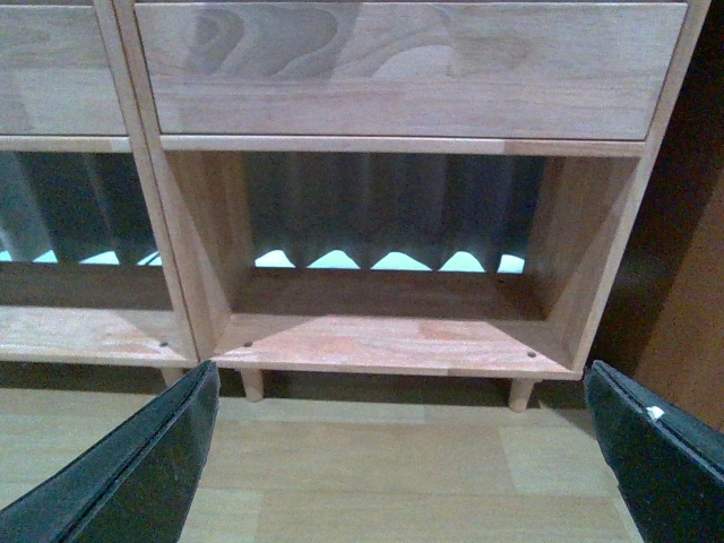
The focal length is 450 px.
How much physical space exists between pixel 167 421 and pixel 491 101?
1.510ft

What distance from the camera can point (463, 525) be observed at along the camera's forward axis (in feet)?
1.997

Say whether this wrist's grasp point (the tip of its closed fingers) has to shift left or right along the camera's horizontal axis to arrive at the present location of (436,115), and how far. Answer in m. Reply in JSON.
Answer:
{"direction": "right", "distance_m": 0.069}

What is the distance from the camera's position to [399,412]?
760 millimetres

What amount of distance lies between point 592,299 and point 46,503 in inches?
25.44

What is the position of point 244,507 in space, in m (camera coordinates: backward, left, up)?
(-0.630, 0.165, -0.325)

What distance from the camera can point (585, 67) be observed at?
1.438 ft

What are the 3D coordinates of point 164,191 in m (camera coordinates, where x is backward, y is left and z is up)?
(-0.534, 0.235, 0.101)

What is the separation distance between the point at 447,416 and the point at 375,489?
176mm

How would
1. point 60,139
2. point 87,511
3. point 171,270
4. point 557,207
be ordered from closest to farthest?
point 87,511 < point 60,139 < point 171,270 < point 557,207

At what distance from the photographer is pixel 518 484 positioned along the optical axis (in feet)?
2.161

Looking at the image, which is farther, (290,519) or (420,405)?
(420,405)

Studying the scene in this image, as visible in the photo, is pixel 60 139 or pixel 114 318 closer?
pixel 60 139

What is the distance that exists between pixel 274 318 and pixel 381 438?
26.8cm

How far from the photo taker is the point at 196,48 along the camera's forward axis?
447mm

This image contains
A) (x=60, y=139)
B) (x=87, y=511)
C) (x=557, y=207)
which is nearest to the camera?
(x=87, y=511)

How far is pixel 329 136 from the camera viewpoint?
0.480 meters

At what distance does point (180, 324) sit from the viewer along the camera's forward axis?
25.10 inches

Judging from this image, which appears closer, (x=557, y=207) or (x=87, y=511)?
(x=87, y=511)

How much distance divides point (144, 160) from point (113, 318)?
369mm

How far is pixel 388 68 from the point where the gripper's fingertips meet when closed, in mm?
414

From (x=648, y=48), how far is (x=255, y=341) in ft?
2.053

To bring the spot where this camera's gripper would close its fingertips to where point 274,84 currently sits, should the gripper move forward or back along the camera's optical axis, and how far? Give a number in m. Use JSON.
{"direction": "forward", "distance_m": 0.358}

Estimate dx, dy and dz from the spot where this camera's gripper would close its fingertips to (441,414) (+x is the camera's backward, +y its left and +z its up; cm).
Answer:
(-65.9, -12.7, -21.1)

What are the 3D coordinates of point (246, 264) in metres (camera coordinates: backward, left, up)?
(-0.852, 0.219, 0.024)

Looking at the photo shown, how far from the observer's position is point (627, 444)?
8.6 centimetres

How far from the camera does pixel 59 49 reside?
17.95 inches
